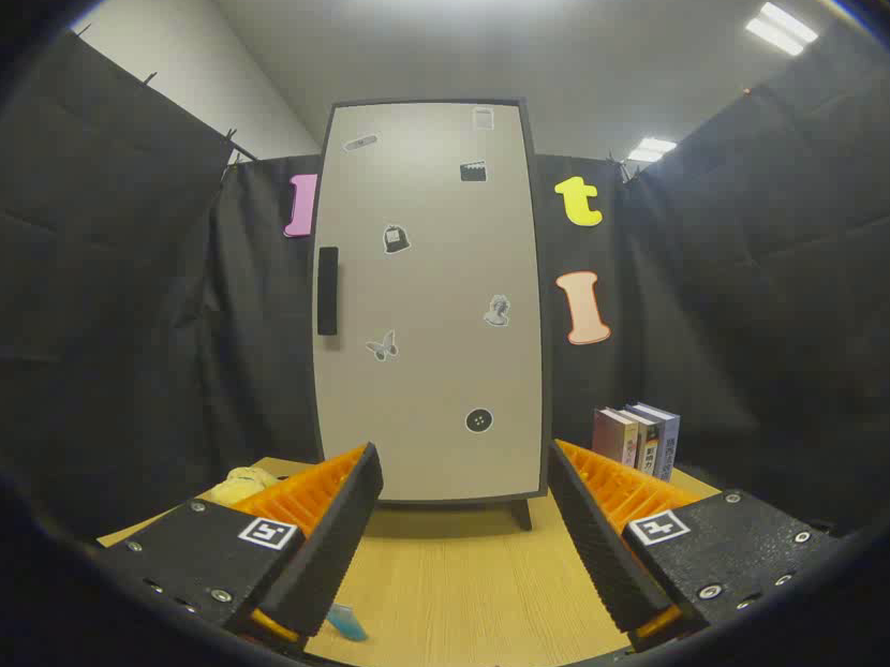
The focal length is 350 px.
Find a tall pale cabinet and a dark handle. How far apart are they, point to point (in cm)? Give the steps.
Tall pale cabinet: pixel (431, 300), depth ≈ 51.3 cm
Dark handle: pixel (327, 292), depth ≈ 49.5 cm
Offset in the image plane ≈ 15.6 cm
Depth offset = 51.3 − 49.5 = 1.8 cm
Total distance = √(offset in the image plane² + depth offset²) = √(15.6² + 1.8²) = 15.7 cm
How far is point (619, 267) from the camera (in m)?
1.45
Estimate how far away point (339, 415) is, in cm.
48.0
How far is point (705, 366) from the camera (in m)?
0.89
